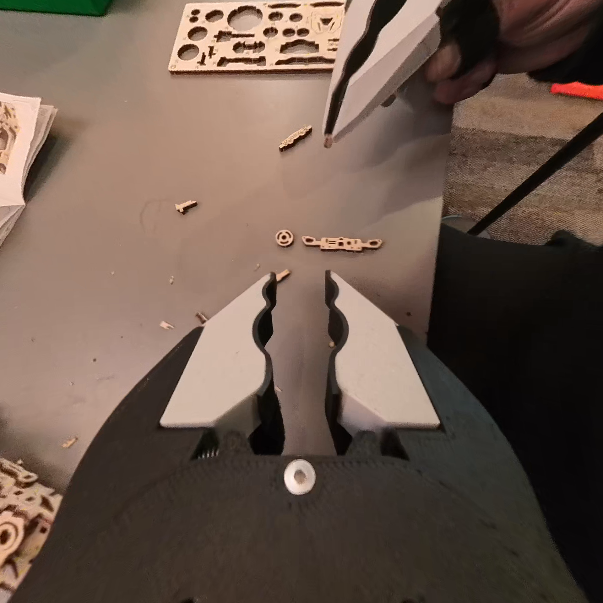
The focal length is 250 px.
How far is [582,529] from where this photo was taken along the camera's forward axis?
4.67 inches

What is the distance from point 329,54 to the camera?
8.94 inches

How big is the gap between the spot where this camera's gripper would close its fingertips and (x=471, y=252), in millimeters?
145

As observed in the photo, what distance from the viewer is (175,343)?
0.176 m

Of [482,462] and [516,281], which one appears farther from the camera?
[516,281]

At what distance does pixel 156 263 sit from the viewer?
0.192m

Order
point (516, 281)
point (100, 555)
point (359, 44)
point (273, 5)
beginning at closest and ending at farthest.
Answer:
point (100, 555)
point (359, 44)
point (516, 281)
point (273, 5)

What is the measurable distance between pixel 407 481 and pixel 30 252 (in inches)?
11.46

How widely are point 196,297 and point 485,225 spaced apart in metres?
0.821

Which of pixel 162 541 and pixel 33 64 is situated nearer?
pixel 162 541

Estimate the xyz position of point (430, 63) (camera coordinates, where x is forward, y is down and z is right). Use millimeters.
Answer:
(139, -131, 71)

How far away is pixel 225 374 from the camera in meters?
0.075

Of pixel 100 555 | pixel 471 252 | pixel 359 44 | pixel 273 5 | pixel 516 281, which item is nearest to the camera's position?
pixel 100 555

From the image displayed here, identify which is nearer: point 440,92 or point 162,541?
point 162,541

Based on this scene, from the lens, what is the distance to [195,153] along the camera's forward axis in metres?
0.215

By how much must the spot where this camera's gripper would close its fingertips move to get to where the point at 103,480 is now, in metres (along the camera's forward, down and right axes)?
(-0.099, 0.052, -0.041)

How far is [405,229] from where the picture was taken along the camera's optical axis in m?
0.186

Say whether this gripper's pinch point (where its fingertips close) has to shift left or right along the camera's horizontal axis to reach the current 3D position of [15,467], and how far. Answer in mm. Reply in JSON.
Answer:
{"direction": "left", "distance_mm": 177}

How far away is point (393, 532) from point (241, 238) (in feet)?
0.604

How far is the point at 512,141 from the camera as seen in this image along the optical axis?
0.975 meters

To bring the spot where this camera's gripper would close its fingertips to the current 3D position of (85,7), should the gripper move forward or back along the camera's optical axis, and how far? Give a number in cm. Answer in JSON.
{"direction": "forward", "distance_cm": 10.7}

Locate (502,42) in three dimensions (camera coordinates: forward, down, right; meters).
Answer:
(0.167, -0.171, 0.132)

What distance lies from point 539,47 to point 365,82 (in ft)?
0.440

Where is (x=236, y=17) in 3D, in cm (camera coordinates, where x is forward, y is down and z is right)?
(25.2, -28.3, -6.4)

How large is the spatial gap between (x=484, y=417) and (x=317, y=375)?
109 mm

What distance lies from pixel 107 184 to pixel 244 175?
0.383ft

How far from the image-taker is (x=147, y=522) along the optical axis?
4.3 centimetres
